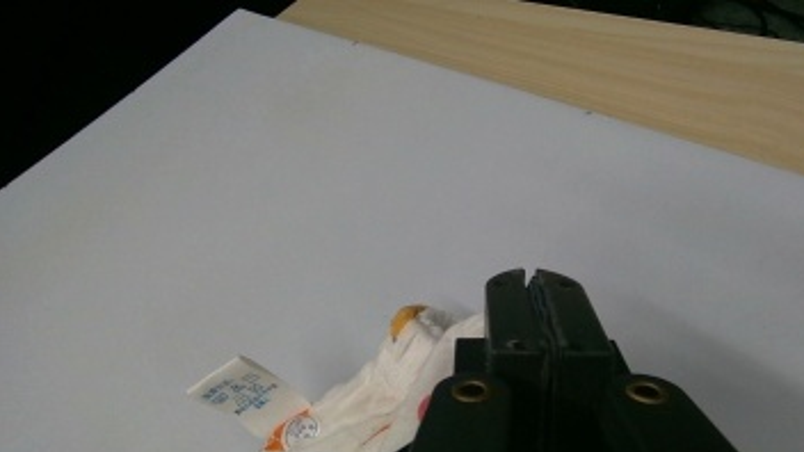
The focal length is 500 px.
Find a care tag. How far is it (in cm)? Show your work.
Pixel: (250, 398)
Endpoints: (237, 416), (265, 369)
Apparent size = √((265 − 237)² + (416 − 369)²) = 55 px
Real size ≈ 1.7 cm
Distance = focal length × real size / apparent size = 500 × 1.7 / 55 = 15.5 cm
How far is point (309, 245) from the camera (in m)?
0.23
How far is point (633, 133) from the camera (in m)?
0.21
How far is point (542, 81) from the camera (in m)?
0.29
